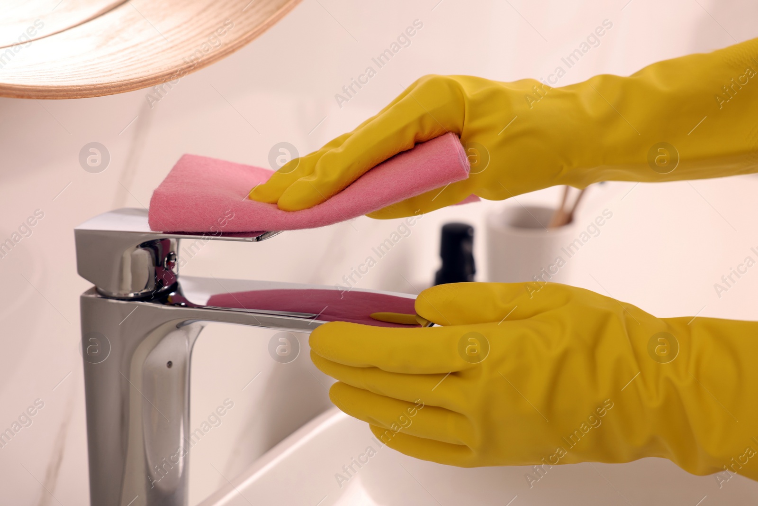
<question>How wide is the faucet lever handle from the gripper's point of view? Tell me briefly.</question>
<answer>The faucet lever handle has a width of 4.7 centimeters.</answer>
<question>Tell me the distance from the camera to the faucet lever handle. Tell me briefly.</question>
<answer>The depth of the faucet lever handle is 37.8 centimeters.</answer>
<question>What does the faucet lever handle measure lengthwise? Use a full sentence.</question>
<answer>End to end, the faucet lever handle spans about 10.7 centimeters.</answer>
